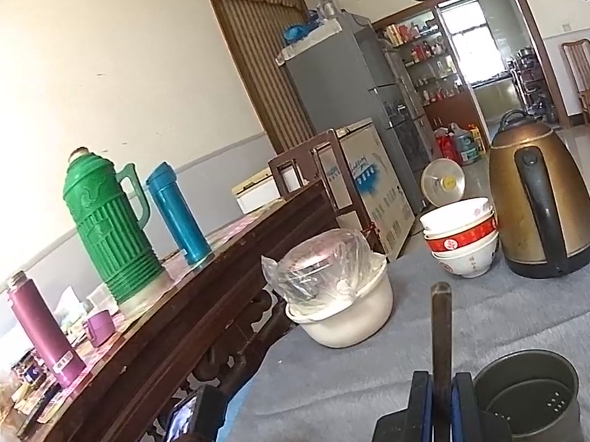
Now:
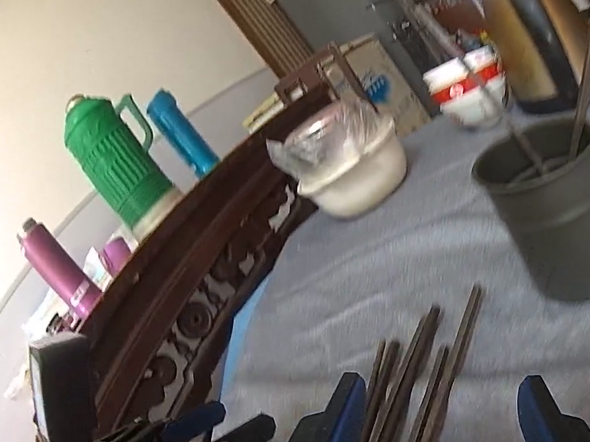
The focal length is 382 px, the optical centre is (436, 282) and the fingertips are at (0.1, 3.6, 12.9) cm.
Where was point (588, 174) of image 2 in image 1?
[565, 422]
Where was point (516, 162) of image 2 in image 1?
[503, 382]
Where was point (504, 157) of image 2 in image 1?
[493, 378]
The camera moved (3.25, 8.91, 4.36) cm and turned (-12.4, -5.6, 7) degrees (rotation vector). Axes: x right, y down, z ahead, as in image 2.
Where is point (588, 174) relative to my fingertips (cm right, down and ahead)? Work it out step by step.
Match in image 1: (565, 422)
Lens distortion: too large to triangulate
Depth ≈ 18.7 cm
Right of the camera ≈ 8.2 cm
Down from the camera ≈ -5.8 cm
Offset = (right, down, depth) - fingertips = (8.2, -5.8, 18.7) - (0.1, 3.6, 12.9) = (8.1, -9.4, 5.8) cm
Between the fingers? no
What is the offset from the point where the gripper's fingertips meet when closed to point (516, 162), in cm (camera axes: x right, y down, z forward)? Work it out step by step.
Match in image 1: (503, 382)
Lens distortion: too large to triangulate
Depth ≈ 24.9 cm
Right of the camera ≈ 5.5 cm
Down from the camera ≈ -8.3 cm
Offset = (right, down, depth) - fingertips = (5.5, -8.3, 24.9) - (0.1, 3.6, 12.9) = (5.4, -11.9, 12.0) cm
Between the fingers? no
